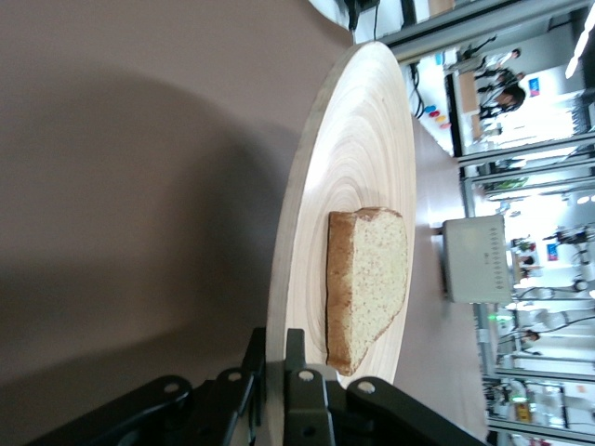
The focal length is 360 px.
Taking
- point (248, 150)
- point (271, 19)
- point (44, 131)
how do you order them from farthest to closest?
point (271, 19) > point (248, 150) > point (44, 131)

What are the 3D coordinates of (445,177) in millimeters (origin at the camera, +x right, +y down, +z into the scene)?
(533, -184, 1319)

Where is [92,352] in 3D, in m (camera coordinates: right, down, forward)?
(-0.108, 0.065, 0.185)

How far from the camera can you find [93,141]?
199mm

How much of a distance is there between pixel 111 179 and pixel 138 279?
0.060 meters

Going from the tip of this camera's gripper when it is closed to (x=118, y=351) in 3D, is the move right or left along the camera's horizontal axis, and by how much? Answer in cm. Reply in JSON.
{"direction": "left", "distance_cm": 9.0}

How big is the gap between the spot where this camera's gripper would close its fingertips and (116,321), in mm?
98

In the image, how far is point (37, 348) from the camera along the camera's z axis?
165 mm

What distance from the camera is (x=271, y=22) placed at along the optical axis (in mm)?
380

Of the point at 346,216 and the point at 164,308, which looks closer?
the point at 164,308

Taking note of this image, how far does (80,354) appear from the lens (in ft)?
0.592

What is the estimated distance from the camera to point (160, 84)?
24.4cm

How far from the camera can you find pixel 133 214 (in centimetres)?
21.6

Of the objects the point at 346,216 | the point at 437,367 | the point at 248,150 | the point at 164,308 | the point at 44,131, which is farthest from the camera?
the point at 437,367

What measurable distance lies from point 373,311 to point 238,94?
218 mm

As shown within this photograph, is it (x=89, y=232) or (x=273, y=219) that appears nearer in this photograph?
(x=89, y=232)

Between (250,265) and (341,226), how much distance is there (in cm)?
9.5

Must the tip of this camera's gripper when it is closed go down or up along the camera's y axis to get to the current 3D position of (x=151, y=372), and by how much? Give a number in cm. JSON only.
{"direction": "down", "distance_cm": 2.4}

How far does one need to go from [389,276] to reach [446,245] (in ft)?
2.739

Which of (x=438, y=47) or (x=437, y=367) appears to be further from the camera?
(x=437, y=367)

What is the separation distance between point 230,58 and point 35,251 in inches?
8.80

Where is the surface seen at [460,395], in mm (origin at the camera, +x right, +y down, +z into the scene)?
(486, 511, 1084)

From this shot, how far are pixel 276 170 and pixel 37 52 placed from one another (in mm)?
209

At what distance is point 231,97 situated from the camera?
1.009 ft

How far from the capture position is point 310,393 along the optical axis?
0.355 ft

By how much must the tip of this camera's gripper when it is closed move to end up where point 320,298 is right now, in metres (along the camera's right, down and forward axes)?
(0.024, -0.014, 0.081)

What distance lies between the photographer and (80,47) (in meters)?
0.199
